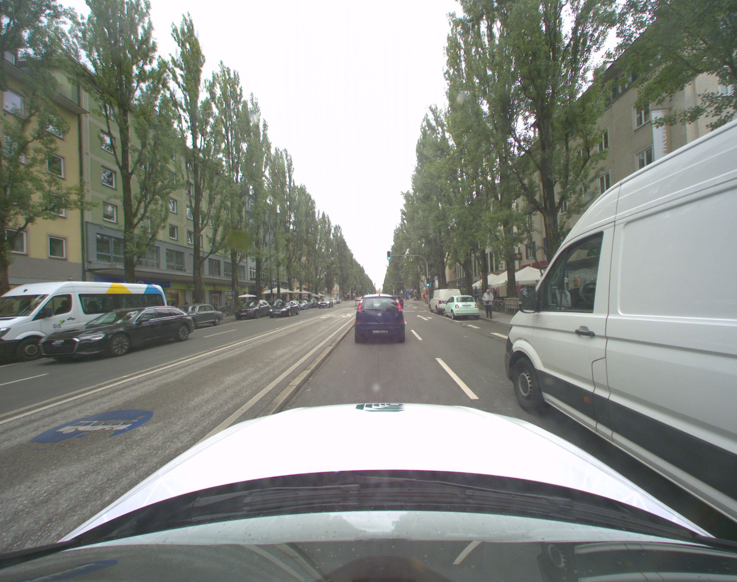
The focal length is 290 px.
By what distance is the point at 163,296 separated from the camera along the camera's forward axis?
1505 cm

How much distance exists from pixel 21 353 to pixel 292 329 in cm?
826

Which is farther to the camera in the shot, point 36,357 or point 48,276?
point 48,276

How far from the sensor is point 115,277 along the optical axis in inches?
985

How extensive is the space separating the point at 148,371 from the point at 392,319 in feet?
20.1

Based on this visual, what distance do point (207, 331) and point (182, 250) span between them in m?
22.5

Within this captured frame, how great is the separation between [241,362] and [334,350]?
8.14 ft

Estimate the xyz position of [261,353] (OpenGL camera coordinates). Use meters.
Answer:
(-2.76, -1.59, -7.60)

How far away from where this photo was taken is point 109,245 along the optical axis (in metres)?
24.7

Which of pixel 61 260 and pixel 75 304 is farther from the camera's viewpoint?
pixel 61 260

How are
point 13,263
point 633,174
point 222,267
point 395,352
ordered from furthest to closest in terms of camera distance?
point 222,267 > point 13,263 > point 395,352 > point 633,174

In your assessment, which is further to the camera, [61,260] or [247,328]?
[61,260]

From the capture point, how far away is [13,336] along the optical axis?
8888mm

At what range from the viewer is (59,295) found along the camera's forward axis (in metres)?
10.3

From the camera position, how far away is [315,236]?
68.2 m

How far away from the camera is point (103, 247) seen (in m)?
26.5

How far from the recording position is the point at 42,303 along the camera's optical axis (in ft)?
31.8

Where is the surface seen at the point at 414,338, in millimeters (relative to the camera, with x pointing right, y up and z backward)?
(1635, -1656, -10230)

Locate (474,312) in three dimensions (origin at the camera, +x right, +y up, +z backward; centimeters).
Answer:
(627, -128, -1689)

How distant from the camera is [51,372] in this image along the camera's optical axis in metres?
7.22

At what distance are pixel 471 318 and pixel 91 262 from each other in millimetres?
28406

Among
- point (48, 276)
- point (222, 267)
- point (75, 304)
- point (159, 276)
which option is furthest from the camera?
point (222, 267)

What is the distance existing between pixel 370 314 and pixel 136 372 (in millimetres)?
5859
